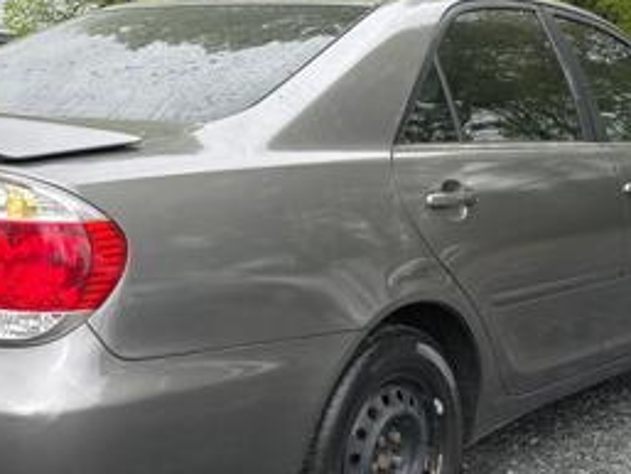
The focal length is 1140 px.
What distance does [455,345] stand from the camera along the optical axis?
325cm

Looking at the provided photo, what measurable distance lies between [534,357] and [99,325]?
171cm

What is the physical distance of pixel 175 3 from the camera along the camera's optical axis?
374cm

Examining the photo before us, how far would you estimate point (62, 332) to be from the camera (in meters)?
2.23

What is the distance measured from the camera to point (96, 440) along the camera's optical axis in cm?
222

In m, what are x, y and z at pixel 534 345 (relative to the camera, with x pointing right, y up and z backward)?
(0.67, -0.33, -3.51)

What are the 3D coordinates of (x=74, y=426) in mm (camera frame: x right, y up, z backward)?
(-470, -369, -2187)

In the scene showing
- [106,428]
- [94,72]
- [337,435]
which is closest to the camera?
[106,428]

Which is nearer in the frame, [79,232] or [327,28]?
[79,232]

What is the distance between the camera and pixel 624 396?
15.8 ft

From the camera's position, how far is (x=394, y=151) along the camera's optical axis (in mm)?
2979

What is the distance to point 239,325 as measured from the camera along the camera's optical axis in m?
2.47

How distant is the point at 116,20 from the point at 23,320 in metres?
1.70

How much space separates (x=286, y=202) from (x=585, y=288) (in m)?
1.49

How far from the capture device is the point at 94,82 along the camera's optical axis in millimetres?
3168

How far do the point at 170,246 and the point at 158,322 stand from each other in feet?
0.53

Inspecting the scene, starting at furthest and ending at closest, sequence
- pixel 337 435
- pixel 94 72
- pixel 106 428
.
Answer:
pixel 94 72, pixel 337 435, pixel 106 428

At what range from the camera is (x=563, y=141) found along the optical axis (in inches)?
147

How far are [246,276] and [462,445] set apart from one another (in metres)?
1.11

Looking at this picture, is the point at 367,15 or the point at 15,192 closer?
the point at 15,192

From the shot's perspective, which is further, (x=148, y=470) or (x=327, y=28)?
(x=327, y=28)

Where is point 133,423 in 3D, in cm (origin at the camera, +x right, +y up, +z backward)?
(-37, -38, -227)

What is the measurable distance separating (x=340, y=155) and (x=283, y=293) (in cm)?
42
